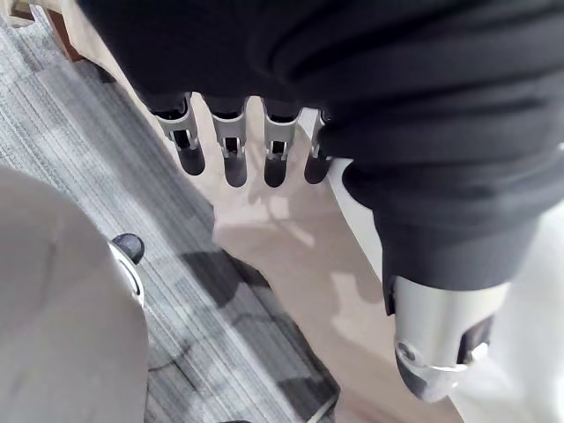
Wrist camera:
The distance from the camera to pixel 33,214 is 6.8 inches.
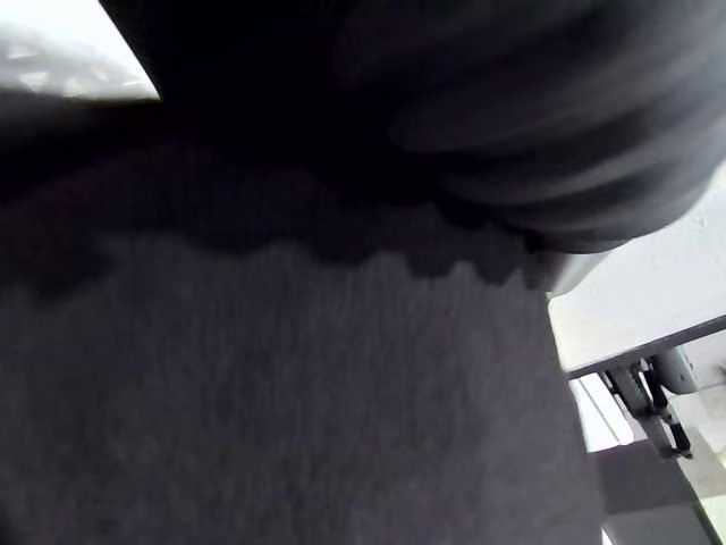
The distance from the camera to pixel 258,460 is 2.8 inches.
